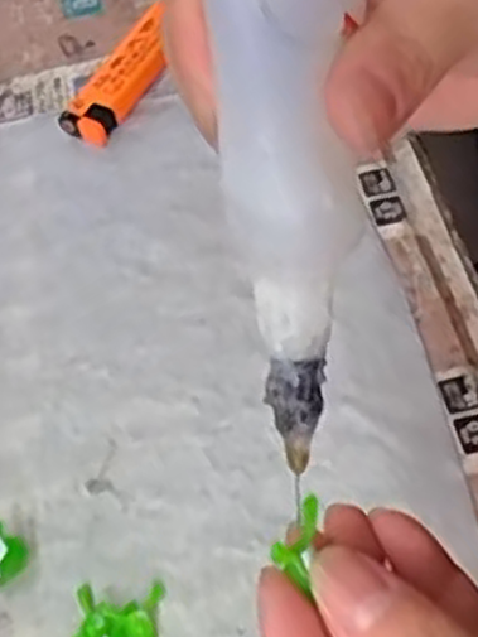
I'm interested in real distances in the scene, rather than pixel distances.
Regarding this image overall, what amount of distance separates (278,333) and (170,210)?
0.20 metres

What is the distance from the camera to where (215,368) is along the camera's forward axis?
0.35 meters

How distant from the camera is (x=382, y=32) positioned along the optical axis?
0.19 meters

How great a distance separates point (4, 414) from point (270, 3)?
0.22 meters

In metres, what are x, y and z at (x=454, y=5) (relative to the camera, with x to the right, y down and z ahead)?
(0.045, -0.065, 0.194)

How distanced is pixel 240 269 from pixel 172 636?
0.14 m

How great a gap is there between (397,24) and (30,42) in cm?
30.4

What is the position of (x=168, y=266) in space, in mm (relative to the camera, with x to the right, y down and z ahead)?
(-28, -21, 377)

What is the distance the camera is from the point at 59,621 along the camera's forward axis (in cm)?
31.3

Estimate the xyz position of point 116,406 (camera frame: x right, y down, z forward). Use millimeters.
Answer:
(-44, 30, 347)

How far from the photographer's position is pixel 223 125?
18.2 centimetres

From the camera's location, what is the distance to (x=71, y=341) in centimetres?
36.4

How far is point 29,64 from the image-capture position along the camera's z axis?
445 millimetres

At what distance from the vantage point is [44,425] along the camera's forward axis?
13.64 inches

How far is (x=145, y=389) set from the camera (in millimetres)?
350

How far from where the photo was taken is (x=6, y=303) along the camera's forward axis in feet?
1.23

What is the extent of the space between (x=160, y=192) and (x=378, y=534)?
0.21 metres
